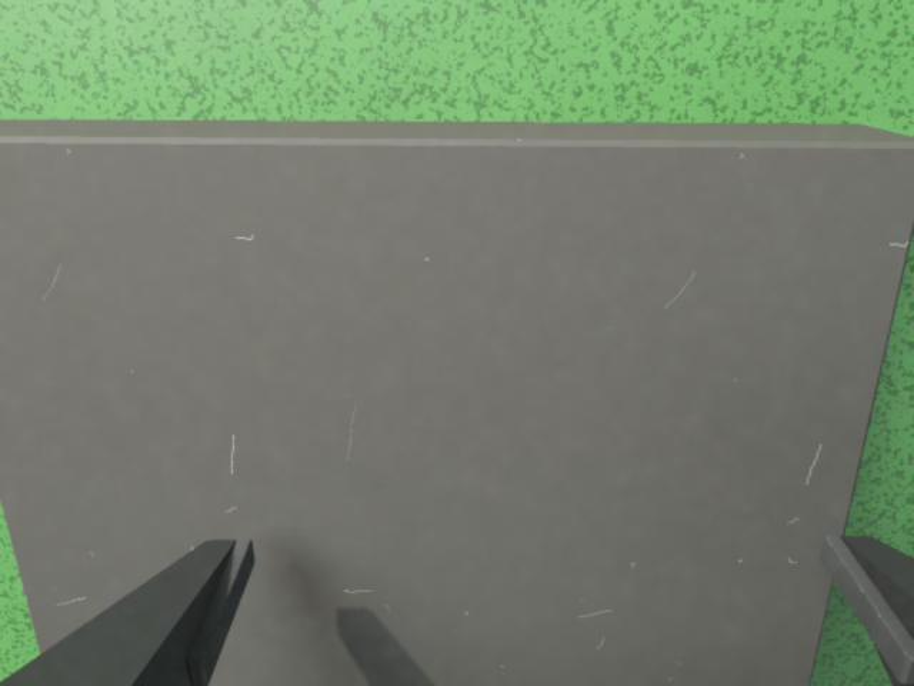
(1) After a 2.3 cm push forward along its pointing axis, is the end effector still shy of point (454, 260)?
Solution: no
(2) What's the depth to the box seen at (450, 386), in cm?
Solution: 11.9
(3) Which way, up or down in the wrist camera picture, should the jaws move so they point straight at point (454, 260)?
Solution: up
(4) to reach point (469, 629) the gripper should move how much each direction in its frame
(in cm) Count right and down and forward as positive.
Solution: [-1.0, 2.6, 1.1]
(5) Along the hand's own axes, what displacement gets it to point (92, 442), in cm? Use signs: + is right and down and forward.
Solution: [-7.1, -1.0, 1.3]
(6) is the box more right than the gripper fingers
Solution: no
(7) Relative to the gripper, how far over to the left or right is point (454, 260), in cm? Count right as positive.
Solution: -1.2
